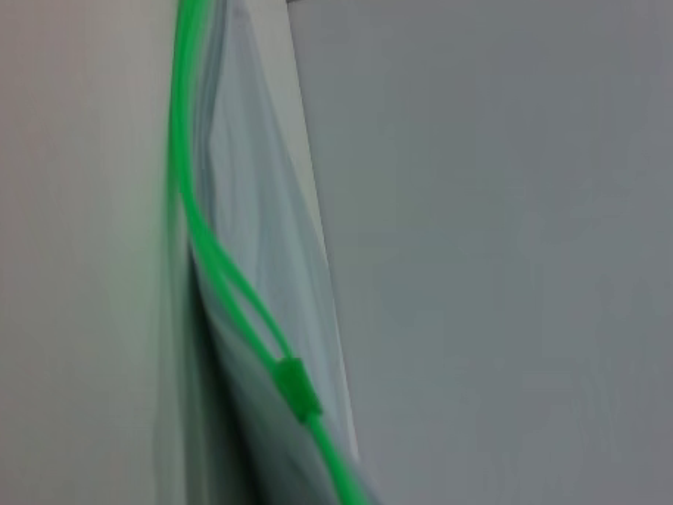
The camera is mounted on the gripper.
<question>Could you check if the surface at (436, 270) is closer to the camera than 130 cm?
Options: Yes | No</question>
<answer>Yes</answer>
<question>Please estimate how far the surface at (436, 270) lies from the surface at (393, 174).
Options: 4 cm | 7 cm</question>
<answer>7 cm</answer>
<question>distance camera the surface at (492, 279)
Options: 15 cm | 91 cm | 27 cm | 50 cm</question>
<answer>50 cm</answer>
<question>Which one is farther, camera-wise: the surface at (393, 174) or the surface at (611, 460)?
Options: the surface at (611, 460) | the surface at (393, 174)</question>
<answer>the surface at (393, 174)</answer>
